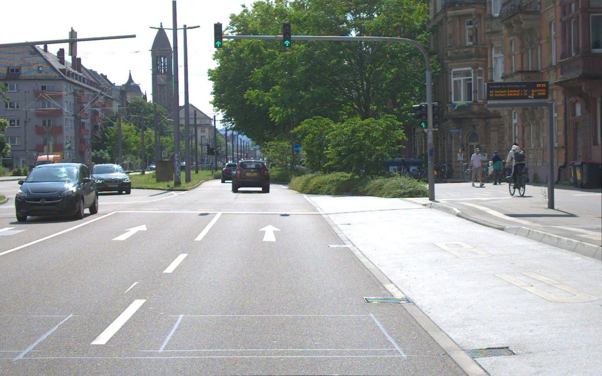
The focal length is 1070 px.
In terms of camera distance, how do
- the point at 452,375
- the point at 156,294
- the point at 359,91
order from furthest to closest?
the point at 359,91
the point at 156,294
the point at 452,375

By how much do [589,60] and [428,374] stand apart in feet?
114

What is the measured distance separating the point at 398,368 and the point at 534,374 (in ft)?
3.32

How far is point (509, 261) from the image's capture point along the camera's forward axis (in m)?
15.5

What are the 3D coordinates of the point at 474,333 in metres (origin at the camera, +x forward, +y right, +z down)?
(9.60, 1.57, 1.33)

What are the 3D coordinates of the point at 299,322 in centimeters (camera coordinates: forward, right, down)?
(1048, 1, 134)

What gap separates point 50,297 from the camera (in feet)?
40.0

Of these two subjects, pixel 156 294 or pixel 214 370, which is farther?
pixel 156 294

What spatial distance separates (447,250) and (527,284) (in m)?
5.08

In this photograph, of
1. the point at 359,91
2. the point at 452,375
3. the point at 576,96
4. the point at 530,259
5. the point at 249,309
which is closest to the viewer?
the point at 452,375

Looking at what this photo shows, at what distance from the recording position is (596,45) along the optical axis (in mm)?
40196

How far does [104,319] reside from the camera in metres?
10.5

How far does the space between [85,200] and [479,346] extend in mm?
20531

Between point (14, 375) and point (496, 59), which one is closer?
point (14, 375)

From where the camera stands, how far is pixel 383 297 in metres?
12.4

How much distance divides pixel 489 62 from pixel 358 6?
11311mm

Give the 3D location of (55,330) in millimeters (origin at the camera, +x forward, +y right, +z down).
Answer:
(9825, -2231, 1325)

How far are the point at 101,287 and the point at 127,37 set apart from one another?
22.7 metres

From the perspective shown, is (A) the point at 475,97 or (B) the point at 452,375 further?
(A) the point at 475,97

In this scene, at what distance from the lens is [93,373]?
7.83 meters

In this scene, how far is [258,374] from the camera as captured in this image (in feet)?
25.8

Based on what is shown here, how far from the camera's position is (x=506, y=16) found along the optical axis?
59.7 metres

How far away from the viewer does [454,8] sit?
77694mm
